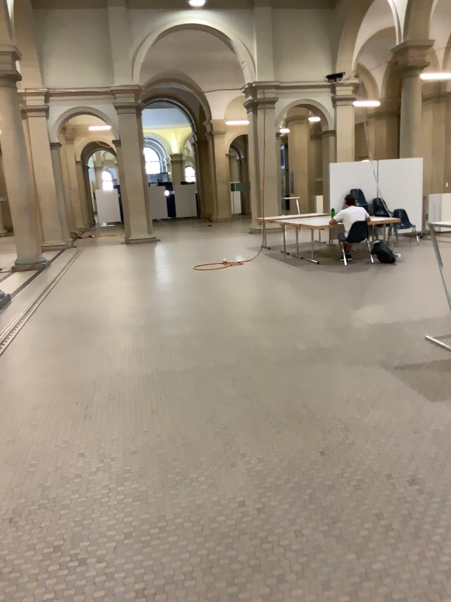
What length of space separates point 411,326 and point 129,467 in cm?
328

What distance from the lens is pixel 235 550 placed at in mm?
2121

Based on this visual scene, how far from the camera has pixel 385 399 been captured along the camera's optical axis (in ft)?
11.3

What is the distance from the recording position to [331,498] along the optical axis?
2.41 m

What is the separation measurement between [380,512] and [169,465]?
3.79 feet

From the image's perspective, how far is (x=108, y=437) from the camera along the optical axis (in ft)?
10.4

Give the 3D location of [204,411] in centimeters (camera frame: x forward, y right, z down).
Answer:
(345, -14, 82)

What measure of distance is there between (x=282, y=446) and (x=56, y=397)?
1906mm

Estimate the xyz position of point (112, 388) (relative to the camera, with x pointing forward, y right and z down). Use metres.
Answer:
(3.97, -0.90, 0.75)

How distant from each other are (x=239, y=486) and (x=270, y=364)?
177 centimetres

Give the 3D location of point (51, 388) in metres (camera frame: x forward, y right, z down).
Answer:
(4.07, -1.42, 0.77)

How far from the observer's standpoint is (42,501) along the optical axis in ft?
8.38

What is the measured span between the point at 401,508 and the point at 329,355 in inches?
84.3

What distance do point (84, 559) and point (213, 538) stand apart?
0.56m

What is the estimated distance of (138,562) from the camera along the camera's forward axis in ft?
6.84

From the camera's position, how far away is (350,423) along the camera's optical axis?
3143mm

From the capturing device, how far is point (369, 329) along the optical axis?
4977mm

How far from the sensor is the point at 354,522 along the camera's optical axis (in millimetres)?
2234
